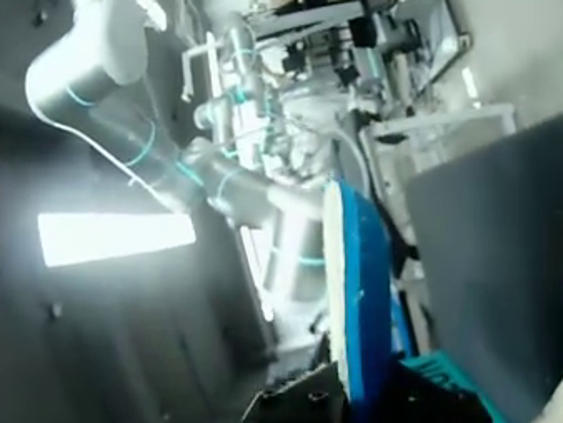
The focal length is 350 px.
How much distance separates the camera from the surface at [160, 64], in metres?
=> 4.324 metres
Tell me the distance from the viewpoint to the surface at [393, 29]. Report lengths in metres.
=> 1.927 metres
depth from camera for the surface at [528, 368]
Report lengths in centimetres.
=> 29.7 centimetres
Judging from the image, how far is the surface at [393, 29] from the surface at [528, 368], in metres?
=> 2.145 metres
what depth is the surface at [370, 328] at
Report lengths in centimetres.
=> 8.6 centimetres
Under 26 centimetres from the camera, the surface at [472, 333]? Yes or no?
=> no
